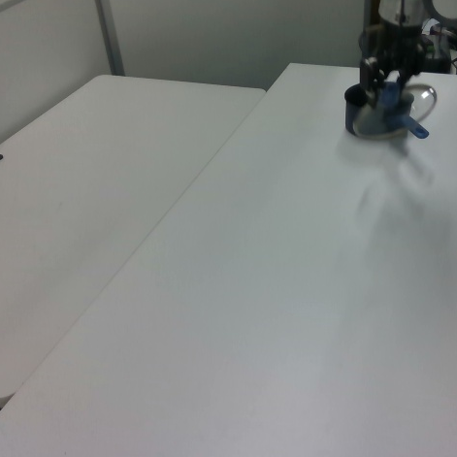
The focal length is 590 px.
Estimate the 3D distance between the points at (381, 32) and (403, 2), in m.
0.078
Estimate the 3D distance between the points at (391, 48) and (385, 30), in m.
0.034
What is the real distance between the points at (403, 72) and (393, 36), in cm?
10.5
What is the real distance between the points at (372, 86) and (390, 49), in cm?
8.0
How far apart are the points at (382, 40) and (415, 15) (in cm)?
7.7
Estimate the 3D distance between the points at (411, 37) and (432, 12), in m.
0.142
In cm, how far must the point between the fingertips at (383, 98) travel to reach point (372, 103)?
3.5
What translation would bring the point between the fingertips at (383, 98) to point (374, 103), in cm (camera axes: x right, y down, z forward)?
-2.4, 1.4, -2.2
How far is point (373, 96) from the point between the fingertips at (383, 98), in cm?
4.1
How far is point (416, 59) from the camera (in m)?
1.136
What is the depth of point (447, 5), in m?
0.878
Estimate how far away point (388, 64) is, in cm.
109.8
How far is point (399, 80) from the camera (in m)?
1.164
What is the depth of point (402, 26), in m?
1.048
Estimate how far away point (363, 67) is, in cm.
109.6
